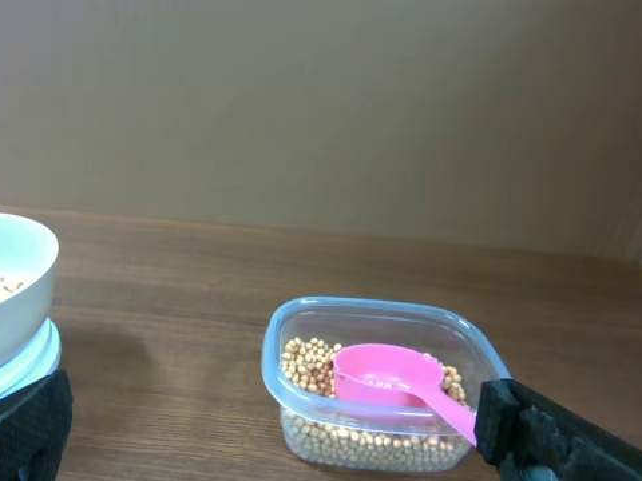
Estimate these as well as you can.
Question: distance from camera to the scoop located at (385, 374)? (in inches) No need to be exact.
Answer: Relative to the camera, the scoop located at (385, 374) sits at a depth of 13in.

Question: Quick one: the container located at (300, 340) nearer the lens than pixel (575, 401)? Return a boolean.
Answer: True

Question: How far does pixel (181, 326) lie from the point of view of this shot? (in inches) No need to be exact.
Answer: Along the camera's viewing axis, pixel (181, 326) is 16in out.

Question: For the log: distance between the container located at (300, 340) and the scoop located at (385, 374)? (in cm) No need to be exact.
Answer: The container located at (300, 340) and the scoop located at (385, 374) are 7cm apart.

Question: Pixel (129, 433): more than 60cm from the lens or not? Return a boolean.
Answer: False

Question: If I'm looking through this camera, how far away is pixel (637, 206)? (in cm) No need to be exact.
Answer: Along the camera's viewing axis, pixel (637, 206) is 66cm out.

